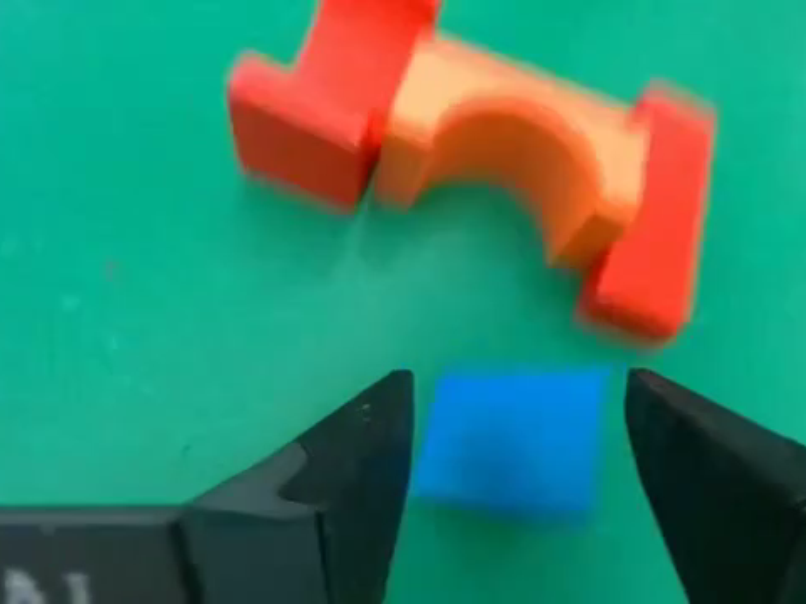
Image vertical correction to aim the jaws at the small red block at (642, 277):
up
Image vertical correction to aim the jaws at the red U-shaped block at (311, 108):
up
L/R offset from the fingertips to the small red block at (642, 277):
right: 1.3 inches
the red U-shaped block at (311, 108) sideways correction:
left: 1.7 inches
